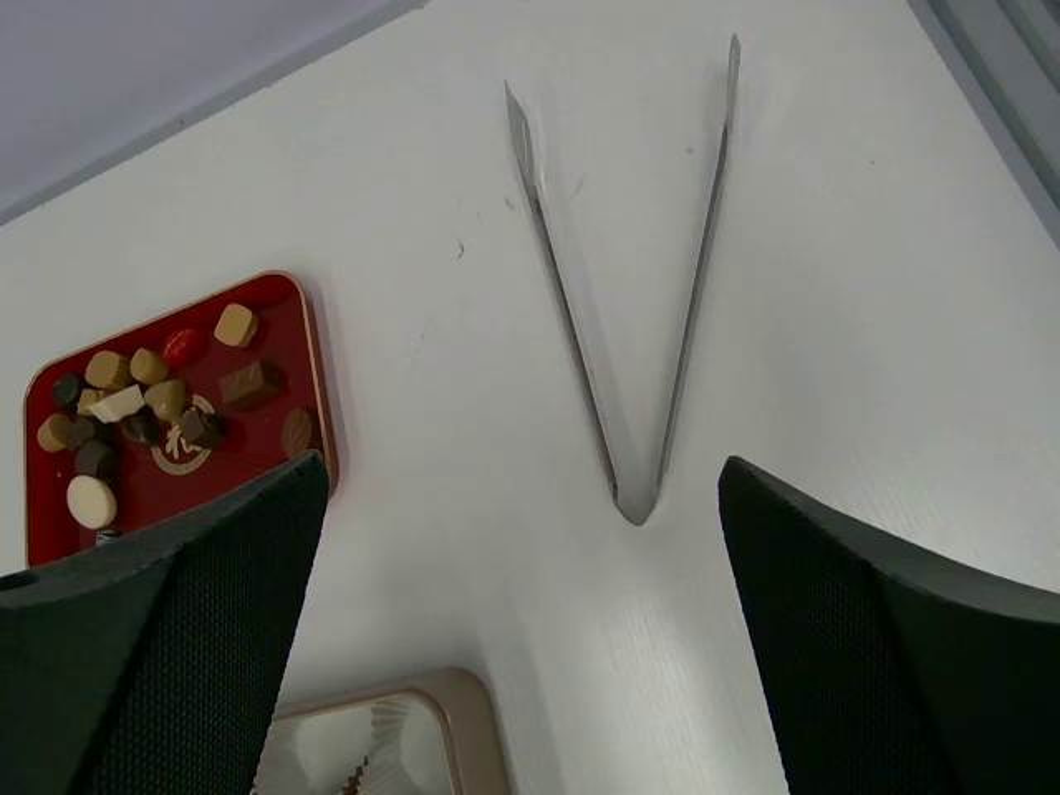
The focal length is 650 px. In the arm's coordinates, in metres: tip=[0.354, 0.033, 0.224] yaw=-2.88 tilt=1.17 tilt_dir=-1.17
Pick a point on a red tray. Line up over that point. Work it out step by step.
Red tray: at (168, 479)
Where the gripper would land: (648, 533)
Offset right in the picture ≈ -0.319 m
Offset up in the picture ≈ 0.040 m
Picture right, in the arm's axes = (cos(yaw), sin(yaw)) = (cos(-2.88), sin(-2.88)) = (-0.966, -0.259)
Picture up, in the arm's axes = (-sin(yaw), cos(yaw)) = (0.259, -0.966)
Move = offset right × picture right + offset up × picture up = -0.319 × (-0.966, -0.259) + 0.040 × (0.259, -0.966) = (0.319, 0.044) m
Target = tip + move = (0.354, 0.033) + (0.319, 0.044) = (0.673, 0.077) m
Length of the move = √(0.319² + 0.044²) = 0.322 m
Lined up before moving (within 0.02 m)? 0.322 ≥ 0.02, so no
